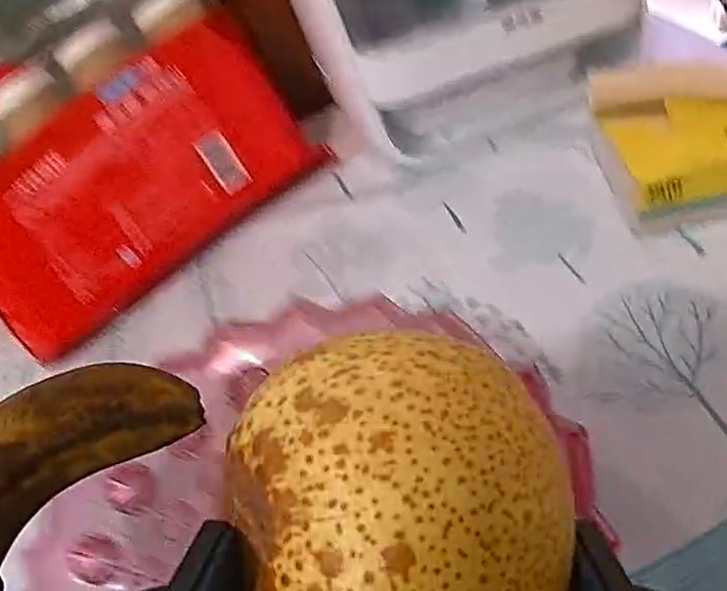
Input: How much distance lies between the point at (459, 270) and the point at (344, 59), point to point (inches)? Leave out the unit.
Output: 6.5
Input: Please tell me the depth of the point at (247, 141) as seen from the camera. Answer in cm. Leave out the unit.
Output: 47.6
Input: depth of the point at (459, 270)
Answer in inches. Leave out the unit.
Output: 15.6
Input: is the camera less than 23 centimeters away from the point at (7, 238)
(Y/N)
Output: N
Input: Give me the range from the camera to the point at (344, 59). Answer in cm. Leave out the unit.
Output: 41.0
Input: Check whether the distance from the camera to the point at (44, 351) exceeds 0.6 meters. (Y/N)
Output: N
